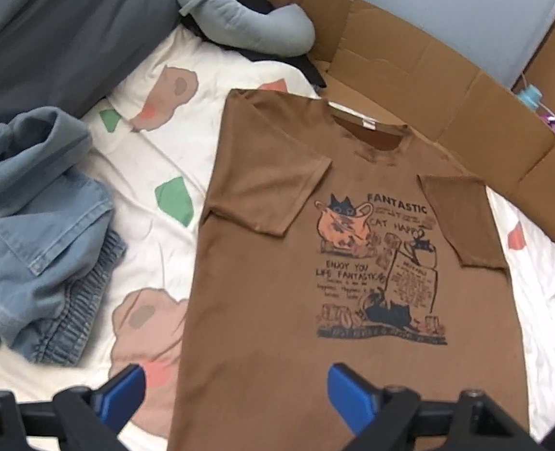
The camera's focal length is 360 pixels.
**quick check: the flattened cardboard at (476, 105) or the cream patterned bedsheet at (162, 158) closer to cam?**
Pretty sure it's the cream patterned bedsheet.

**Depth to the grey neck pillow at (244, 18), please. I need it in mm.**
About 541mm from the camera.

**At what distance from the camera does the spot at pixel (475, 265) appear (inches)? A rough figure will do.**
It's 21in away.

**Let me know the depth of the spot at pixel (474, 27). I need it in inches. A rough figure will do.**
Maybe 21in.

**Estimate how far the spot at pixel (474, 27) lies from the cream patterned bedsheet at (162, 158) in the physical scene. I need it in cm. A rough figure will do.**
It comes to 63cm.

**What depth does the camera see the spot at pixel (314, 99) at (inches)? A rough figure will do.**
I'd say 24in.

